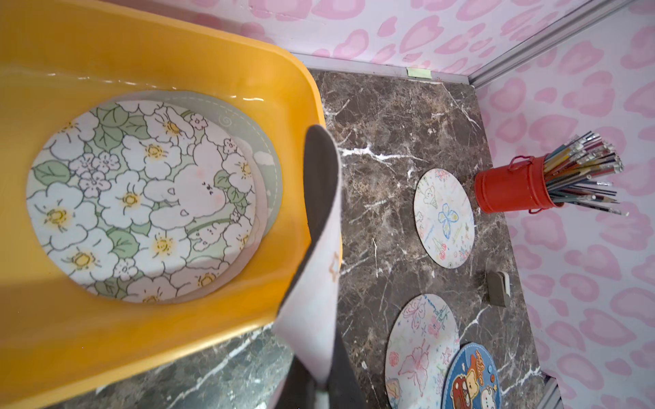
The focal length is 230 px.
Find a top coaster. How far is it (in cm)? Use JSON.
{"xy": [142, 186], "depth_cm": 21.1}
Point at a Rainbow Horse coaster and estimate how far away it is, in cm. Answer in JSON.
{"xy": [471, 391], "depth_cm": 41.6}
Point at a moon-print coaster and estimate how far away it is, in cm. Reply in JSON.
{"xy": [442, 205], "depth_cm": 44.2}
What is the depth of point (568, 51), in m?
0.464
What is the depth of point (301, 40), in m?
0.334
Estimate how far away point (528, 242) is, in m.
0.577
